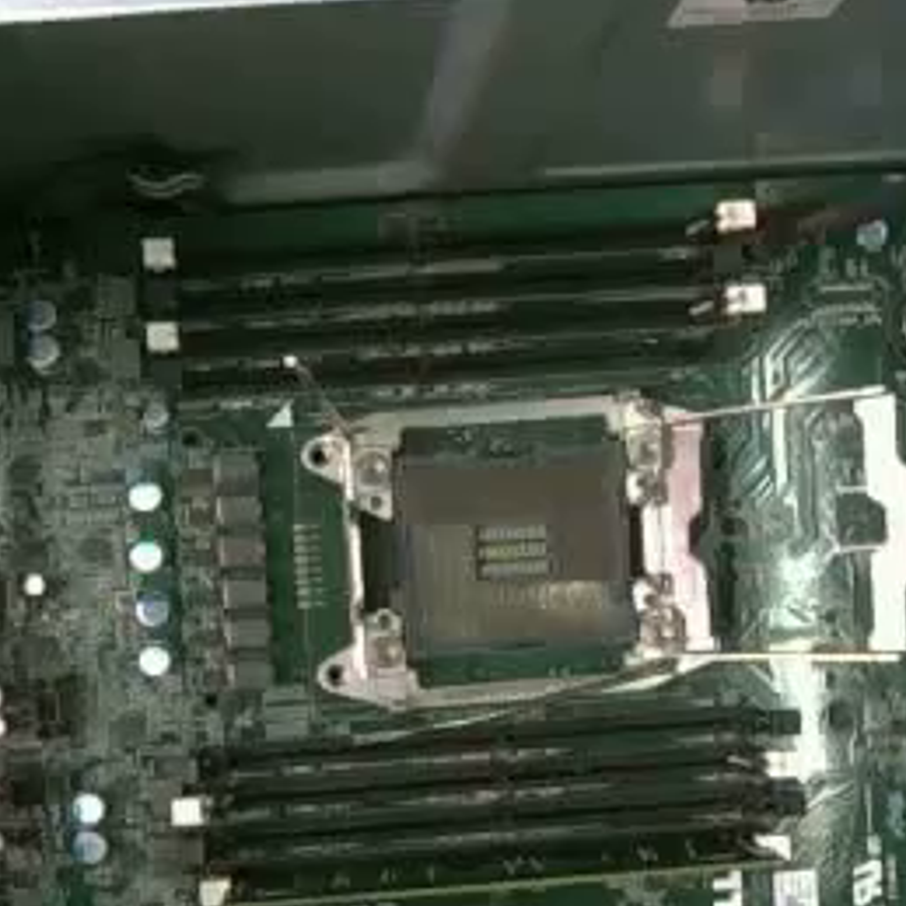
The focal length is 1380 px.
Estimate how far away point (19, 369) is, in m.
0.349
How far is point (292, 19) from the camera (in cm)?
21.6
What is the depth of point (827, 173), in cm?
34.6
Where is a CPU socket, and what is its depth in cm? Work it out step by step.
Pixel: (519, 529)
Edges: (347, 562), (689, 540)
Apparent size = √((689 - 347)² + (562 - 540)²) = 343 px
Real size ≈ 8.6 cm
Distance = focal length × real size / apparent size = 1380 × 8.6 / 343 = 34.6 cm
